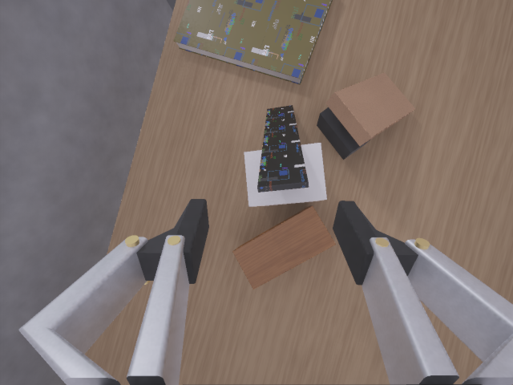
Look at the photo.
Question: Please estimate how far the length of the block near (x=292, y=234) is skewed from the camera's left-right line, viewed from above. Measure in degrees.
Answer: Around 30°

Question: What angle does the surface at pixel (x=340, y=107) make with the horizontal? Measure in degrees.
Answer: Around 53°

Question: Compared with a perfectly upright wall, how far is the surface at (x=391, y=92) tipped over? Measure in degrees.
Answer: Around 53°

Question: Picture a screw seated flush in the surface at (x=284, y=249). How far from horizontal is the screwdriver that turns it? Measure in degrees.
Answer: Around 90°

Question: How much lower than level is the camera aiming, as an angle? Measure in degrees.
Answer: Around 81°

